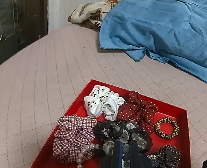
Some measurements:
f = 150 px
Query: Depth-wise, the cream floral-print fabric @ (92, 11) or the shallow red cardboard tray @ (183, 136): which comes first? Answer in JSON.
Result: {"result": "shallow red cardboard tray"}
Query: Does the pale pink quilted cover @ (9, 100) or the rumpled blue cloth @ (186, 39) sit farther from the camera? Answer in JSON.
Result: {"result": "rumpled blue cloth"}
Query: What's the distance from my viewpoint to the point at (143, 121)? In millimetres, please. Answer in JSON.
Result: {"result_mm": 262}
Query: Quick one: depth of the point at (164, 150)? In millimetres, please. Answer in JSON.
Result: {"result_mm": 186}
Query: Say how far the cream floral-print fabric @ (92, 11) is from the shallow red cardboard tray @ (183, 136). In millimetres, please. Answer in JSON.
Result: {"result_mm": 686}
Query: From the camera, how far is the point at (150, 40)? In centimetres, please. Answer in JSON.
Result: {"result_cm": 56}
